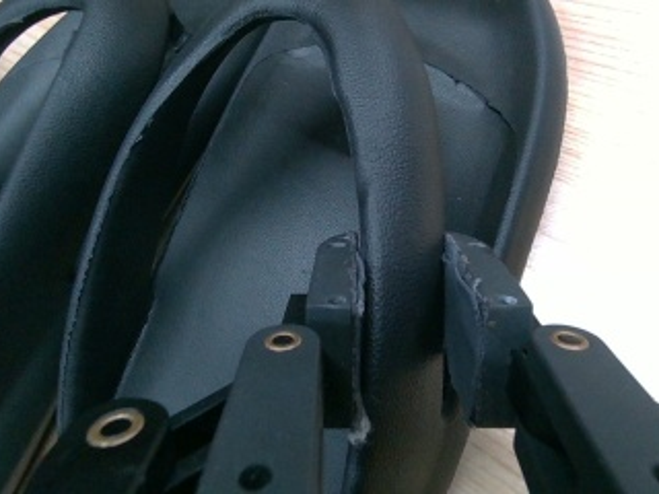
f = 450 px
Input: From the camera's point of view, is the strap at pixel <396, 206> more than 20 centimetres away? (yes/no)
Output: No
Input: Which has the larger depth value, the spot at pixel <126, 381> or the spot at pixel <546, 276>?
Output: The spot at pixel <126, 381>
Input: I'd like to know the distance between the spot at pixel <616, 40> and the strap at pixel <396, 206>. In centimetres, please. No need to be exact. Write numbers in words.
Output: Thirteen centimetres
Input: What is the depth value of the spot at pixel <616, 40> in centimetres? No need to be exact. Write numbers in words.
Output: Fifteen centimetres
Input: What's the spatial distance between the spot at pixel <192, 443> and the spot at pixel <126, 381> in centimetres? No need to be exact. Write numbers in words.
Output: Twelve centimetres
